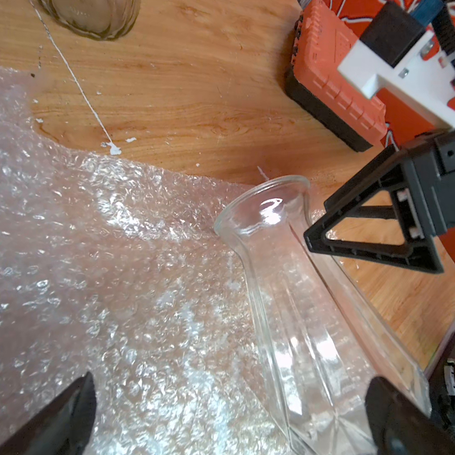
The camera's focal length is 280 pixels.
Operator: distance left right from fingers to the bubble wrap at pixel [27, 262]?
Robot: left by 13.2 cm
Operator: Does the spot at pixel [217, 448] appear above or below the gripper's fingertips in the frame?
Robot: below
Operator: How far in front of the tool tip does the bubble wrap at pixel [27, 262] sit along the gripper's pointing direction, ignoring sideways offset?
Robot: 9.0 cm
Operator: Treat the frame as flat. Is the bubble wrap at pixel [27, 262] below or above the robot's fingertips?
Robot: above
